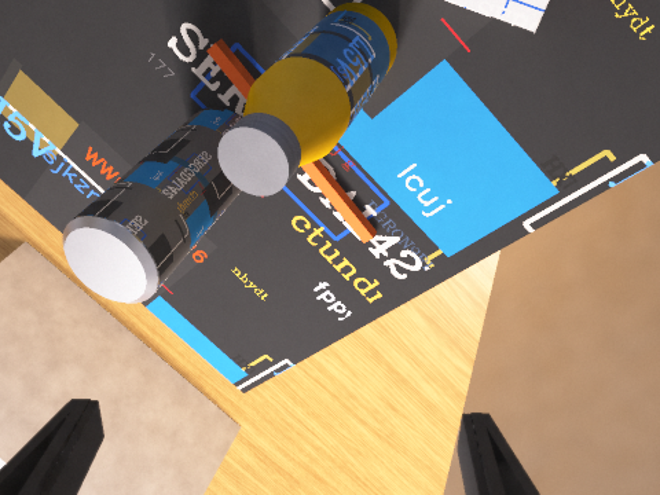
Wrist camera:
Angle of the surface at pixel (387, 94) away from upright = 90°
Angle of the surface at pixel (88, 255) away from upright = 90°
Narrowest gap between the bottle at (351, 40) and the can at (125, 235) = 6.6 centimeters
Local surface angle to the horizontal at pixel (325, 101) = 73°
